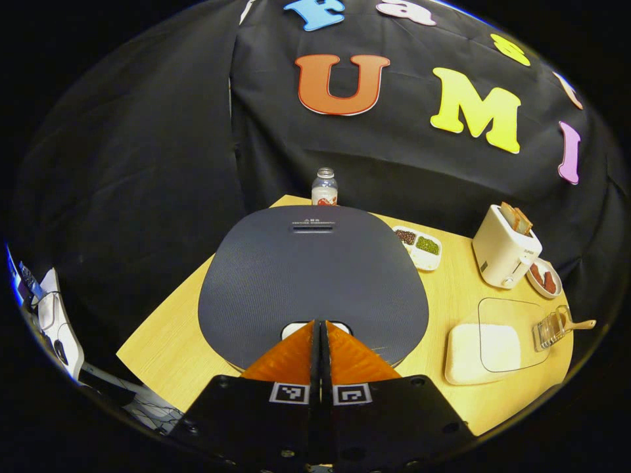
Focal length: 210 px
1. What's the 3D distance pixel (356,284) to the rice cooker at pixel (313,282)?
3.7 centimeters.
2. between pixel (195,282) and pixel (332,337) which is further from camera
Pixel (195,282).
3. What's the z-distance of the rice cooker at pixel (313,282) from the camera?
17.4 centimeters.
4. Guess how far the desk at pixel (454,295) is from the lens.
37.7 centimeters.
5. pixel (369,265) vs the rice tray at pixel (487,344), which is further away
The rice tray at pixel (487,344).
